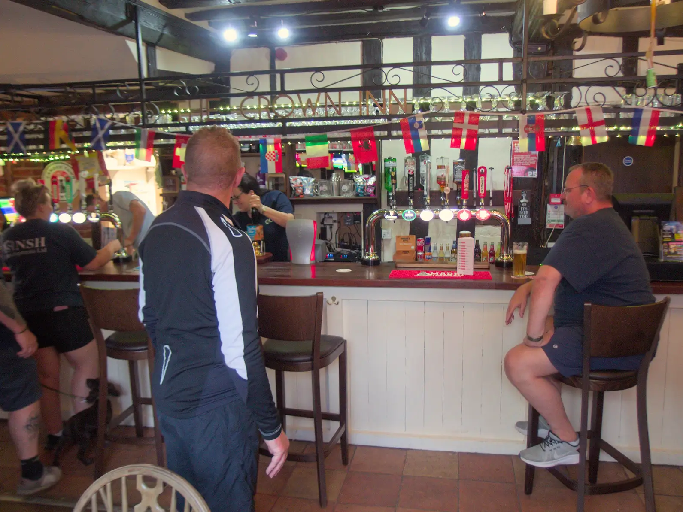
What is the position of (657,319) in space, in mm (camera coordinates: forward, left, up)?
(2066, -1332, -270)

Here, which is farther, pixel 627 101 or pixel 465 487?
pixel 627 101

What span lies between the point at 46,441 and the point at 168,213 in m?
2.38

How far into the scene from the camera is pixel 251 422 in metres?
1.55

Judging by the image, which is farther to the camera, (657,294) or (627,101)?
(627,101)

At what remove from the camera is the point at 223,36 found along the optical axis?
5.31m

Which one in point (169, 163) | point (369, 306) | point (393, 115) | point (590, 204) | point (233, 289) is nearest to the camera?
point (233, 289)

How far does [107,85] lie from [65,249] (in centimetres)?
167

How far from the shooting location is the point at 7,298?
7.73 ft

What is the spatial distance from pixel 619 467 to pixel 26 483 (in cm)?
319

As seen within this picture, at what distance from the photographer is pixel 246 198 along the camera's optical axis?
148 inches

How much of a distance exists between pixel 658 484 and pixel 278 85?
5.64m

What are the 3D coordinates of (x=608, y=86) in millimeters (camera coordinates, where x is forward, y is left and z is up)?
(4936, -2689, 1714)

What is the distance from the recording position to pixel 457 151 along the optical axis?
18.7 feet

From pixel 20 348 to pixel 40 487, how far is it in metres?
0.78

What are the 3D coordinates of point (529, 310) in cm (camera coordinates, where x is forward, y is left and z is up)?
(236, -91, -26)

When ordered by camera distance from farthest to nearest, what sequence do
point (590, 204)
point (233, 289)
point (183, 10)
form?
point (183, 10) → point (590, 204) → point (233, 289)

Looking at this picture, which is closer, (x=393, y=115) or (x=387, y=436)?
(x=387, y=436)

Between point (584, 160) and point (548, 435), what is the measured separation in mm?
3901

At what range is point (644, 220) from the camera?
2870 mm

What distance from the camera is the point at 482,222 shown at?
5851mm

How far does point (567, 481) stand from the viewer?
89.6 inches

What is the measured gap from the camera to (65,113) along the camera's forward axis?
5482 millimetres
